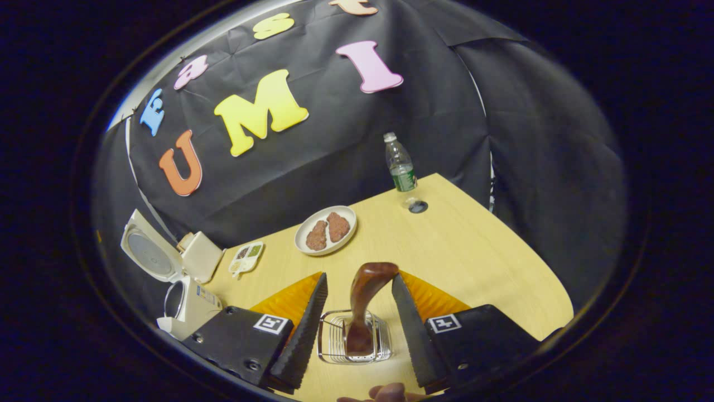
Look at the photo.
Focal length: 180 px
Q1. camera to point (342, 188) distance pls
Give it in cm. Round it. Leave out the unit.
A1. 70

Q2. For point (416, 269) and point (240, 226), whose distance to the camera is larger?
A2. point (240, 226)

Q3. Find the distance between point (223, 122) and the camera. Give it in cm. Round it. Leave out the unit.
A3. 52

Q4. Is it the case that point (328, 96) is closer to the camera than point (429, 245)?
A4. No.

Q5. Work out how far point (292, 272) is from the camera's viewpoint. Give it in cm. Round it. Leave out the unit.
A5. 42

